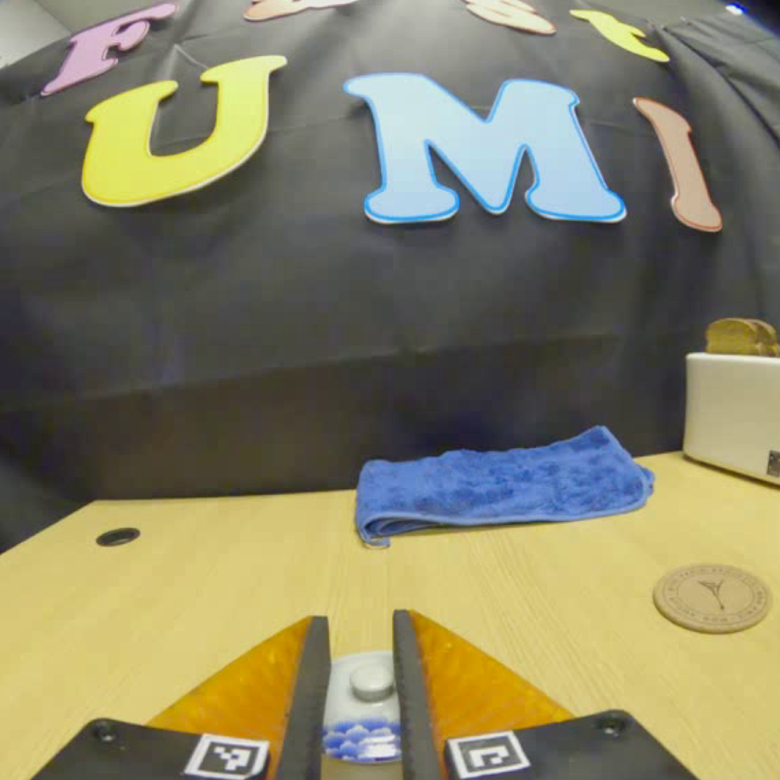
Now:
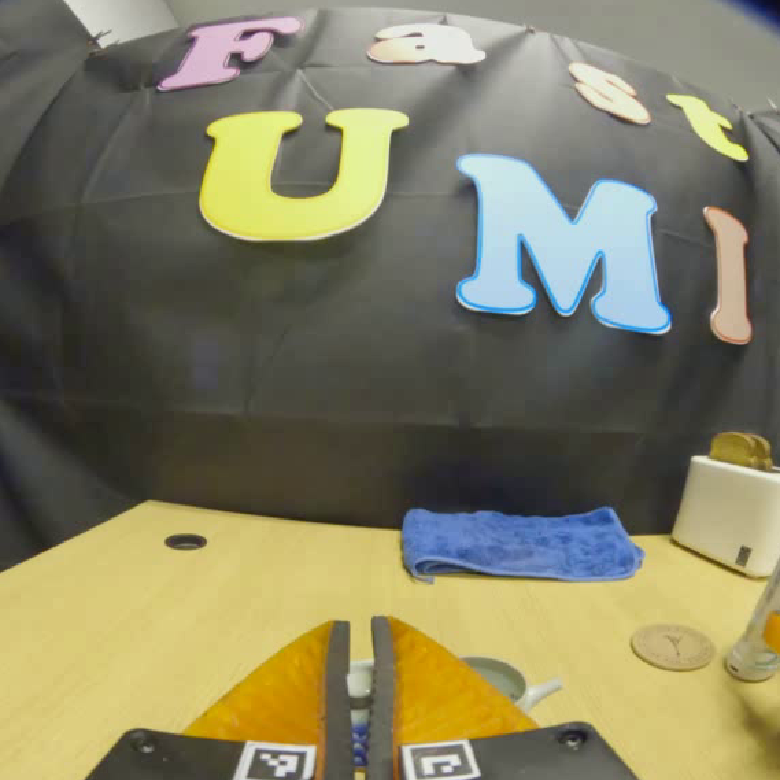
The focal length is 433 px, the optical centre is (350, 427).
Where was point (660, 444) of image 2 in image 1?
[645, 347]
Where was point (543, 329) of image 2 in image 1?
[476, 232]
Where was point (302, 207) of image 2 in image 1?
[182, 161]
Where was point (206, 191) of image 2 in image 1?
[87, 171]
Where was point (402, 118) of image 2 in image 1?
[280, 59]
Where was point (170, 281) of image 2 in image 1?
[67, 267]
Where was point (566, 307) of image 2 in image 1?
[497, 205]
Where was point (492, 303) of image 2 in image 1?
[409, 213]
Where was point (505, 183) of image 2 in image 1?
[400, 96]
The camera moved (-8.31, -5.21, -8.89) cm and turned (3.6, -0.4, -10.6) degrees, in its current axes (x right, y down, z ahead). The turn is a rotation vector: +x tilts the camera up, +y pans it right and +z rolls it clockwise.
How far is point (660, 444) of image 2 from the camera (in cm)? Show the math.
Match in image 1: (645, 347)
Lens distortion: too large to triangulate
Estimated depth ≈ 62.1 cm
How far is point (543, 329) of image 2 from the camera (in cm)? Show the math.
Match in image 1: (476, 232)
Lens distortion: too large to triangulate
Estimated depth ≈ 61.8 cm
